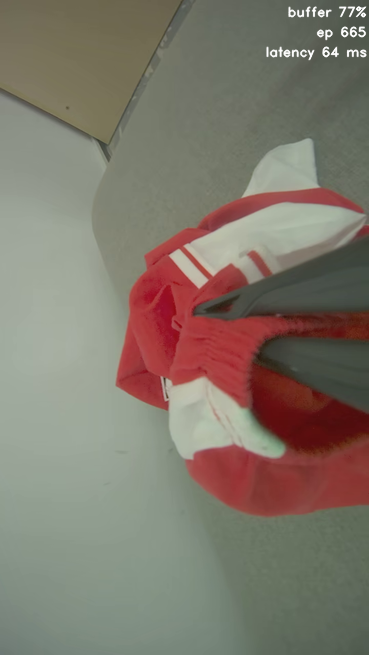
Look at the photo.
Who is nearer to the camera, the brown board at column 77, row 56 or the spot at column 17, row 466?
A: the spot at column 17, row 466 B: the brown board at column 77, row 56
A: the spot at column 17, row 466
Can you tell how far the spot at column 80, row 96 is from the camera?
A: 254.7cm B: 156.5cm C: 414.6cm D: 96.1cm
D: 96.1cm
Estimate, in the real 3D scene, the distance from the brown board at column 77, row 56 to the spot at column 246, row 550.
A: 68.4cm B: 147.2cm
B: 147.2cm
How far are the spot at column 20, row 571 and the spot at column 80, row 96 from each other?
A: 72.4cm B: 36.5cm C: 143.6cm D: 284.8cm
C: 143.6cm
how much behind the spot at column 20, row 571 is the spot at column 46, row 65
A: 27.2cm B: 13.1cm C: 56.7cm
C: 56.7cm
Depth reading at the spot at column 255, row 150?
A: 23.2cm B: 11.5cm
A: 23.2cm
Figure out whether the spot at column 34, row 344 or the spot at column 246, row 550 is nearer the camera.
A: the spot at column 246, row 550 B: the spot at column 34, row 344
A: the spot at column 246, row 550
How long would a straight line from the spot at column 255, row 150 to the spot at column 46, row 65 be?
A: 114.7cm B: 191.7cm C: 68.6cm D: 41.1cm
A: 114.7cm
